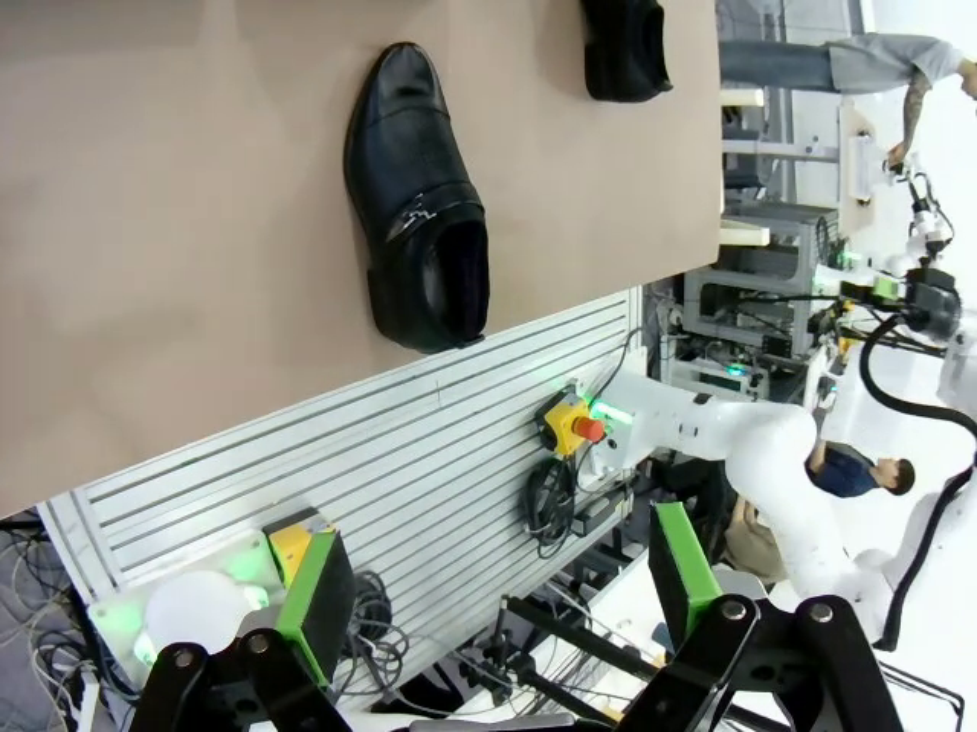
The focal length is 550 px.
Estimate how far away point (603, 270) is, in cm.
74.1
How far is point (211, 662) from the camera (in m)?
0.10
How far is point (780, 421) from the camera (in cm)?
80.5
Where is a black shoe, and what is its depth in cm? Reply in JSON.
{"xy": [415, 199], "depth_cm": 42.1}
